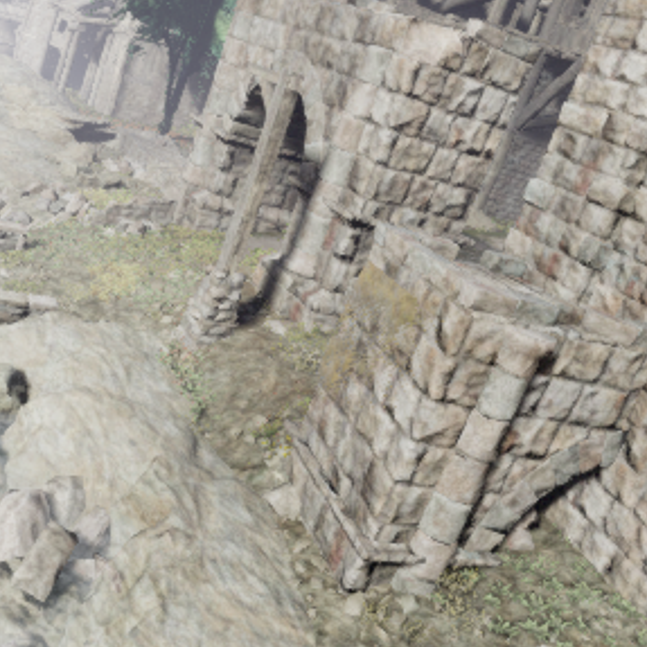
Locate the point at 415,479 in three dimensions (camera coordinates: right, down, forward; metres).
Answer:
(0.91, 1.59, 8.04)

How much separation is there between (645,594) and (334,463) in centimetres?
346

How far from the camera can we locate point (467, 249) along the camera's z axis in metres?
20.3

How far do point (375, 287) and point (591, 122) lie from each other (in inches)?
135

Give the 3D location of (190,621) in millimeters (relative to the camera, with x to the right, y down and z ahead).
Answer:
(-1370, 2908, 7422)

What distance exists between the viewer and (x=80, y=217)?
58.8 feet

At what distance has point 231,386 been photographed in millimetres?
11575

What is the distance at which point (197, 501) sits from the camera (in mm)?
9158

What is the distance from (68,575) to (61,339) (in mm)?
4588

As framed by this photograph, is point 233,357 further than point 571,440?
Yes

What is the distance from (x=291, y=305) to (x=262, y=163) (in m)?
3.10

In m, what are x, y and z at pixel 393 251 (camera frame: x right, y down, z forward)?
(0.77, -0.88, 8.54)

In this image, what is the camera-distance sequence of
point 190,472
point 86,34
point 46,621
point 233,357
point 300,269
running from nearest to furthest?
1. point 46,621
2. point 190,472
3. point 233,357
4. point 300,269
5. point 86,34

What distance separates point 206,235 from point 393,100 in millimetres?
6816

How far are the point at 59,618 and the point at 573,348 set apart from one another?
6.00 m

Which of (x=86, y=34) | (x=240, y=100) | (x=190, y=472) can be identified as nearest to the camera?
(x=190, y=472)

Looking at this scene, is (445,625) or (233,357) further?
(233,357)

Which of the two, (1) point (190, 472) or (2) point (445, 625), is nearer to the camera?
(2) point (445, 625)

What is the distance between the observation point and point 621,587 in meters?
8.74

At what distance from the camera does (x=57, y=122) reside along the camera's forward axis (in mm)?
26129

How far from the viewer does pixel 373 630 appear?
8.10 meters

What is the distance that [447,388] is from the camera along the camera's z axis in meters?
7.64

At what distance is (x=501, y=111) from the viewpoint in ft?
44.1
